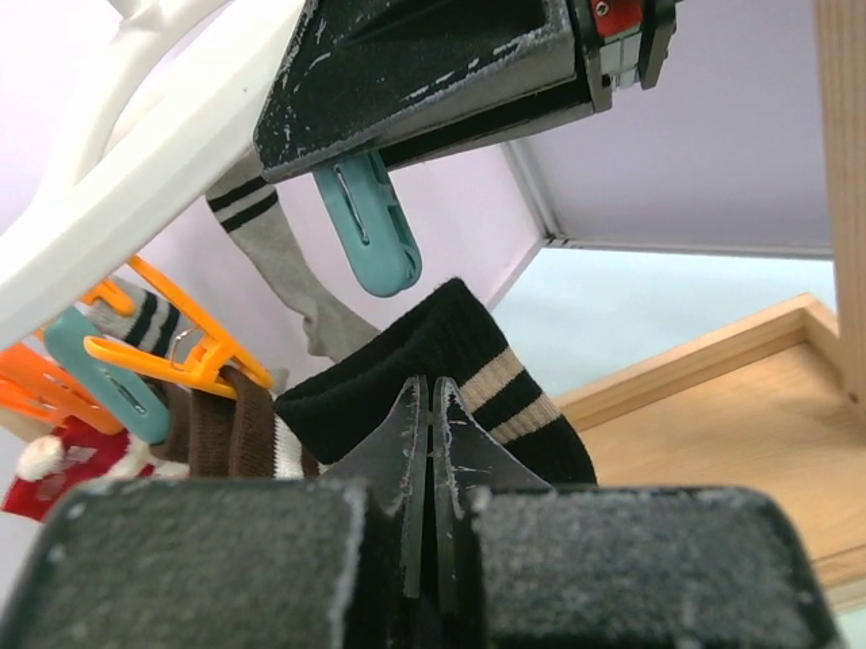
Jaw opening for the teal clip @ (356, 188)?
About 1.9cm.
which is deeper the teal clip @ (356, 188) or the orange clip @ (37, 388)
The orange clip.
How far apart are the teal clip @ (356, 188) and the orange clip @ (37, 388) in real space, point to point?
About 19.9cm.
Okay, and how long is the teal clip @ (356, 188)?
About 3.8cm.
